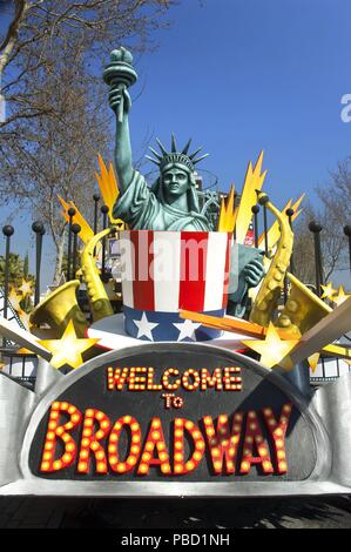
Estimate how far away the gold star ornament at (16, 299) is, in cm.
437.9
